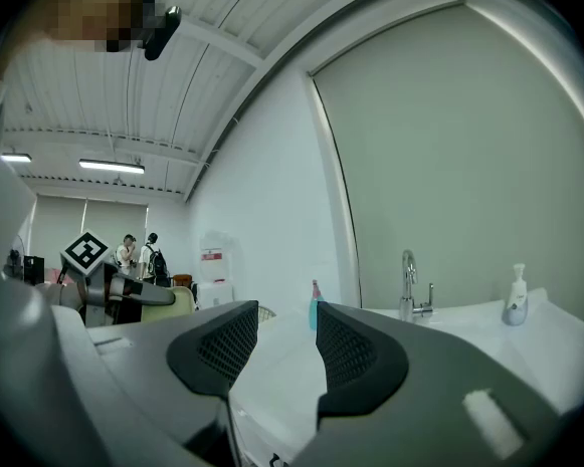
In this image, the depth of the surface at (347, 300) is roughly 625 millimetres.
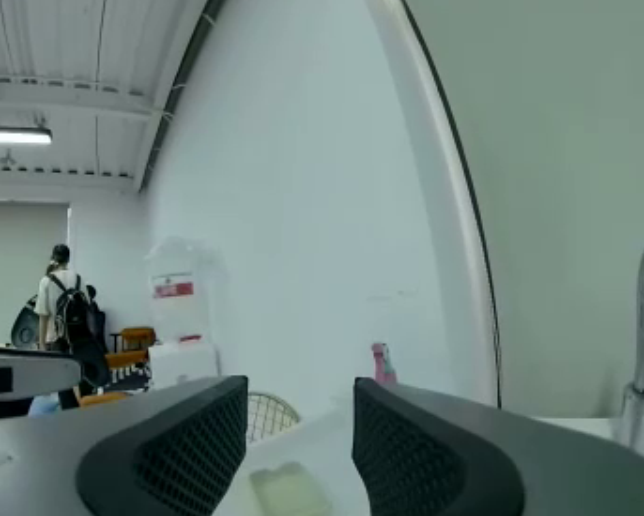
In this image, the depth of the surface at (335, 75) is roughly 592 millimetres.
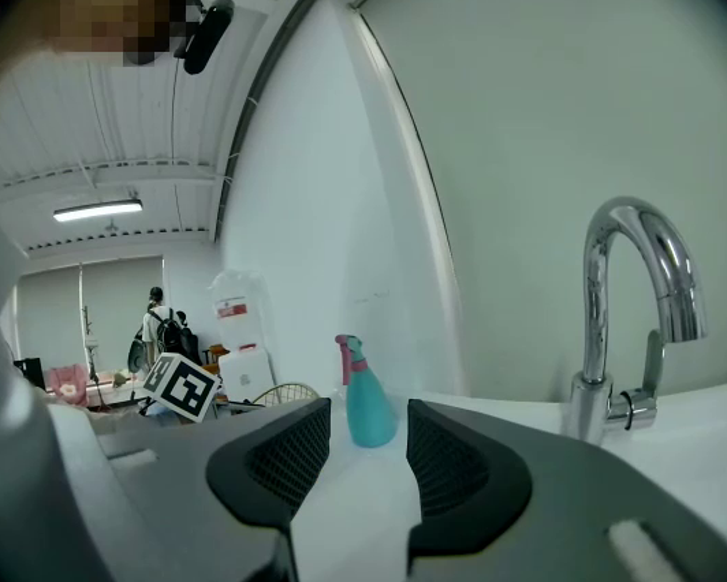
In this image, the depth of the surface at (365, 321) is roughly 458 millimetres.
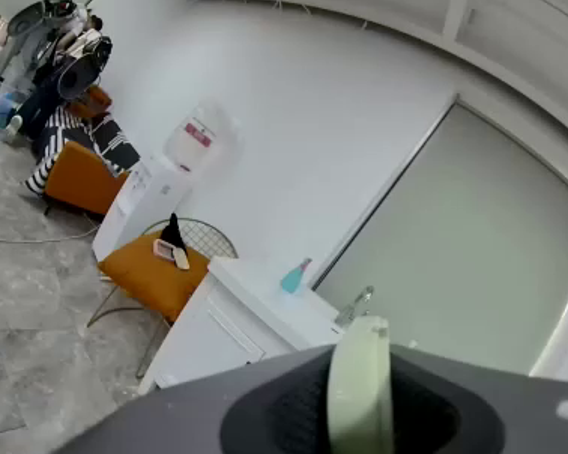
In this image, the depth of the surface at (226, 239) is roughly 1391 millimetres.
